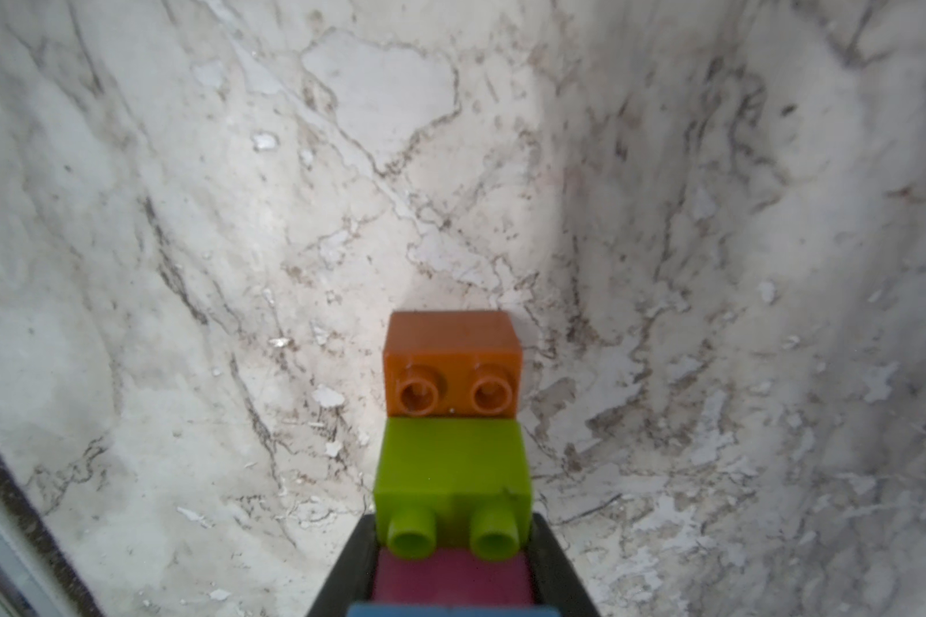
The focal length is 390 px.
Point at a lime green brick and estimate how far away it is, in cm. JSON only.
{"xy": [451, 490], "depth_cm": 7.2}
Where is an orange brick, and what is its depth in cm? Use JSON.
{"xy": [451, 353], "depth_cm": 8.4}
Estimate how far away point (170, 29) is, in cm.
7.5
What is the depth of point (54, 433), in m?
0.114
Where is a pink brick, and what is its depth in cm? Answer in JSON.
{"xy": [451, 576], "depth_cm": 7.2}
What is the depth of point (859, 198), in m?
0.097
